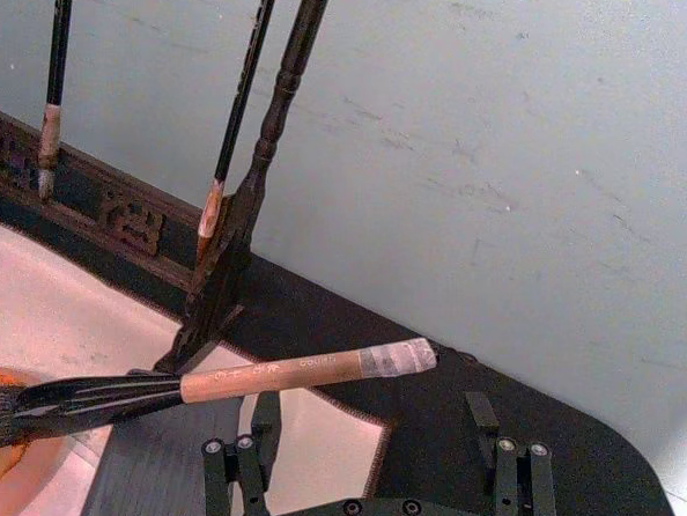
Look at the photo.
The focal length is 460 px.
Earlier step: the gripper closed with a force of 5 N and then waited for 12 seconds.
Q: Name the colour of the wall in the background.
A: The wall is pale bluish grey.
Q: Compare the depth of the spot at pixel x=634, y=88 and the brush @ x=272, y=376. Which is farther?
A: spot at pixel x=634, y=88
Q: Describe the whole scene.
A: A dark carved wooden stand with slim brushes hanging from it stands on a black surface beside a scuffed, pale wall. In front of it, a larger brush with a light brown wooden section lies across the view above a pale mat, with part of an orange-rimmed round object at the left edge. The two dark jaws of a gripper show at the bottom.
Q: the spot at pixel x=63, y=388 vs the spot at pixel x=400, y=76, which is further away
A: spot at pixel x=400, y=76
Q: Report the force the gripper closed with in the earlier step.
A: 5 N
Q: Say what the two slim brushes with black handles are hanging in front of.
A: They are hanging in front of a dark wooden stand with carved panels, near the wall.
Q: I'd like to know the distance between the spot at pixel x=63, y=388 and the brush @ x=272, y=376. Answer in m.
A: 0.094
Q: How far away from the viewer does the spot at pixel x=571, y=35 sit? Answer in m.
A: 0.351
